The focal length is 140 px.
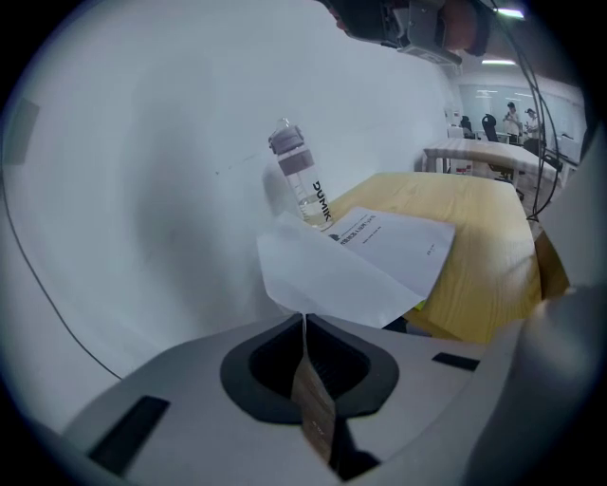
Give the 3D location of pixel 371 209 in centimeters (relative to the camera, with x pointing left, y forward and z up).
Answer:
(-20.3, 39.0, 10.0)

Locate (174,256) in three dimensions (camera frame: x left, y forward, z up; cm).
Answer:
(36.0, 32.3, -3.8)

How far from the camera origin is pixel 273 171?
0.404 meters

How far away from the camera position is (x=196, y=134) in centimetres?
26.9

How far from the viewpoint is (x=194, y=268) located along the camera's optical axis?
0.363 meters

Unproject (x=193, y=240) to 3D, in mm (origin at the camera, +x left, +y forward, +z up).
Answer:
(303, 343, 7)

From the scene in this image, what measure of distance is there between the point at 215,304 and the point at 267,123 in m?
0.606

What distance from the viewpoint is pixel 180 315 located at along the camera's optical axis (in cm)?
36.7

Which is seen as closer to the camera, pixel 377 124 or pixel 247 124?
pixel 247 124

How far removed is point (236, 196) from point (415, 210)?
1.579 feet

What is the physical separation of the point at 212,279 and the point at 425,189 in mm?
739

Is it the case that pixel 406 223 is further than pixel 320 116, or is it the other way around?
pixel 320 116

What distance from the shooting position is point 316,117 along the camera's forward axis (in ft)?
1.364

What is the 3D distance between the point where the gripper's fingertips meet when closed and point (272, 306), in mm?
502

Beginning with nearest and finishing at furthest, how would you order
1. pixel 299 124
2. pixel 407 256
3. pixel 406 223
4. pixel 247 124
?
pixel 407 256, pixel 406 223, pixel 247 124, pixel 299 124

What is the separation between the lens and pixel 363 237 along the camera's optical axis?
11.20 inches

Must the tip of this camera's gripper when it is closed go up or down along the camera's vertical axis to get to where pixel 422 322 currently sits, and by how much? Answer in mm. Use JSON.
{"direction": "down", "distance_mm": 48}

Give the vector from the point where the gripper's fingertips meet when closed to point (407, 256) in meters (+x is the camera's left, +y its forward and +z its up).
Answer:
(-0.162, 0.091, 0.031)

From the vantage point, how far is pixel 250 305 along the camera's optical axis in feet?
1.639

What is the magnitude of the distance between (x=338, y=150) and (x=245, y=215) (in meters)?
0.437

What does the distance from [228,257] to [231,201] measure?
16.9cm

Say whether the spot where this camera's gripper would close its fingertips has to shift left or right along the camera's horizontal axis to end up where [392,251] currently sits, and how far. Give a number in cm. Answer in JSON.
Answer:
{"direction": "right", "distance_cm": 14.8}

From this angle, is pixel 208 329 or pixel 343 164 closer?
pixel 208 329

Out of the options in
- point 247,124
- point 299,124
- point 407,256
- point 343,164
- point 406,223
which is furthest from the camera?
point 343,164

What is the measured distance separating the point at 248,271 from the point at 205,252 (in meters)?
0.150

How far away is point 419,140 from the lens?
0.811 metres

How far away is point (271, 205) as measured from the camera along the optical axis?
0.434 meters
